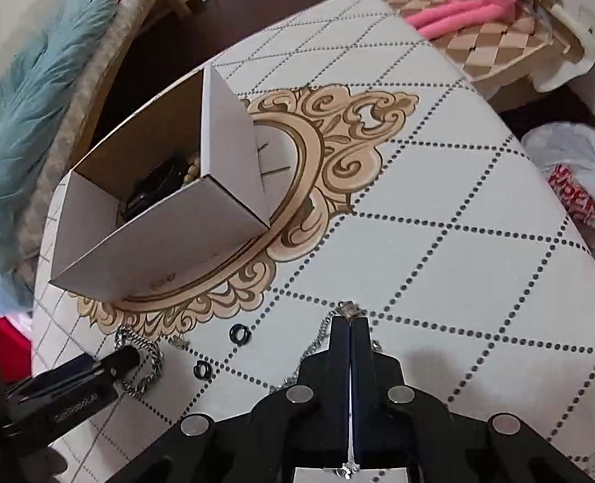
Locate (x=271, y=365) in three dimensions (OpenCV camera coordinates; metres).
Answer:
(-0.017, 0.073, 0.191)

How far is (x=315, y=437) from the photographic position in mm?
70

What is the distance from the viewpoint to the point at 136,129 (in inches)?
10.24

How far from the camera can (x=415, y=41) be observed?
246 mm

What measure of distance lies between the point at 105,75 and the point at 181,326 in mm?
971

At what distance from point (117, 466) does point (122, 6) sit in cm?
152.9

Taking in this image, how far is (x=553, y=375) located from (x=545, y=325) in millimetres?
27

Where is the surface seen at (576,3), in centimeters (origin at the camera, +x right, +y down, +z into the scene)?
(48.9, -45.2, 34.0)

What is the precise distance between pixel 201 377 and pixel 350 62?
0.908 ft

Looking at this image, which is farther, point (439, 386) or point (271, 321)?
point (271, 321)

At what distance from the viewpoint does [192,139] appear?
285 mm

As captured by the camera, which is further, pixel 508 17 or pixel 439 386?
pixel 508 17

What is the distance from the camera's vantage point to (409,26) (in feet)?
0.855

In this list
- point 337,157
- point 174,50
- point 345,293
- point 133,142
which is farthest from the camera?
point 174,50

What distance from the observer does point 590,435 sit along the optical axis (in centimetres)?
9.8

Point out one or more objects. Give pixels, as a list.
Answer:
- thin necklace (350, 463)

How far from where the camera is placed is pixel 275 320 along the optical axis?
0.201m

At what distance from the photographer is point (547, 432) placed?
0.111 metres
